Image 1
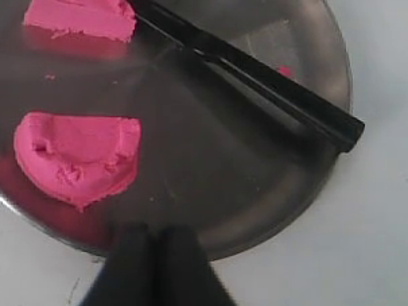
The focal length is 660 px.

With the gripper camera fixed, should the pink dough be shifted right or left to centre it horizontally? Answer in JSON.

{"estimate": "right"}

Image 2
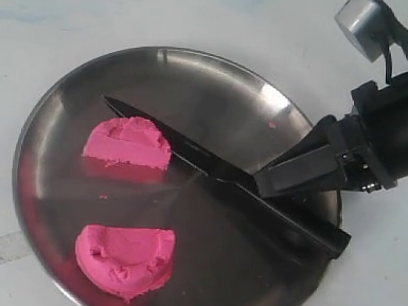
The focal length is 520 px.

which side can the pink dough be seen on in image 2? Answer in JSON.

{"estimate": "left"}

